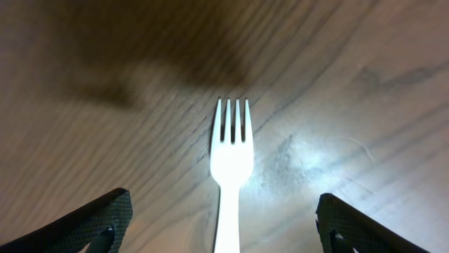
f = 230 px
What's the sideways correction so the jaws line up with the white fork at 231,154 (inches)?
Right by 0.2 inches
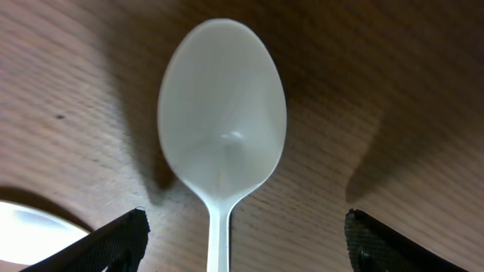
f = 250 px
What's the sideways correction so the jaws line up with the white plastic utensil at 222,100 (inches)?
Left by 0.2 inches
